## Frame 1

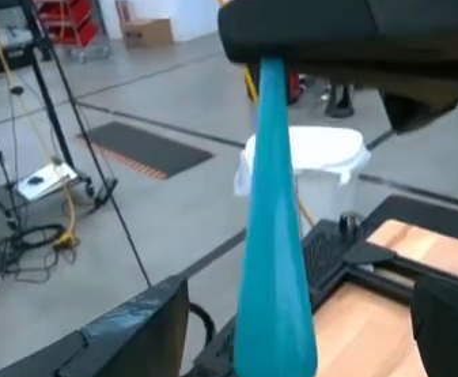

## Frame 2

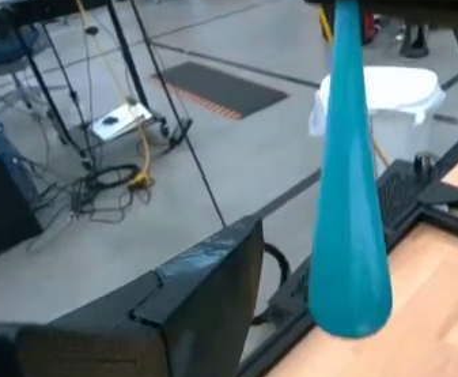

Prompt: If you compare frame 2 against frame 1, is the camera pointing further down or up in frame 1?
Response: up

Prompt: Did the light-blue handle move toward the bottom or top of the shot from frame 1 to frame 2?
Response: top

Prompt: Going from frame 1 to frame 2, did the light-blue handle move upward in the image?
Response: yes

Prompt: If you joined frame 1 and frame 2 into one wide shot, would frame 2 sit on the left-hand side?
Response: yes

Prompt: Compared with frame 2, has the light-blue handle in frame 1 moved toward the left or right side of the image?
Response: left

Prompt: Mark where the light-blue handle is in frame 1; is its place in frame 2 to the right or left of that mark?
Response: right

